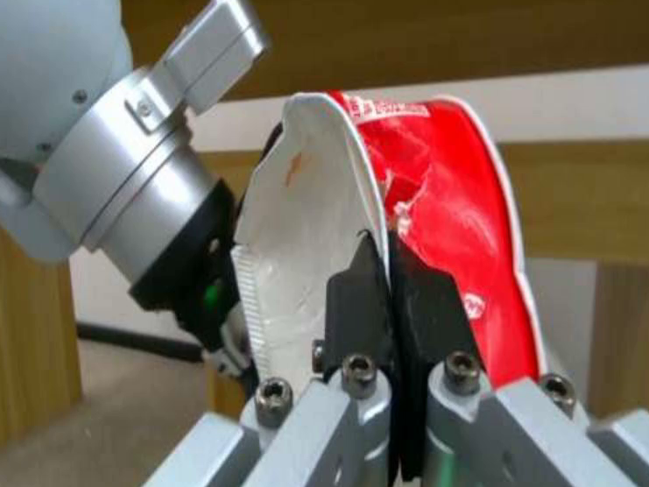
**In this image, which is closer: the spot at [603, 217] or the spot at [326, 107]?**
spot at [326, 107]

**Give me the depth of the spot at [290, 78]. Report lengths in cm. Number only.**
59.9

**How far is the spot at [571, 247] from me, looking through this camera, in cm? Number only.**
40.8

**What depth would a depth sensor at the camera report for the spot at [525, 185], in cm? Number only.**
42.0

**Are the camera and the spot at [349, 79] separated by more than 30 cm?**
yes

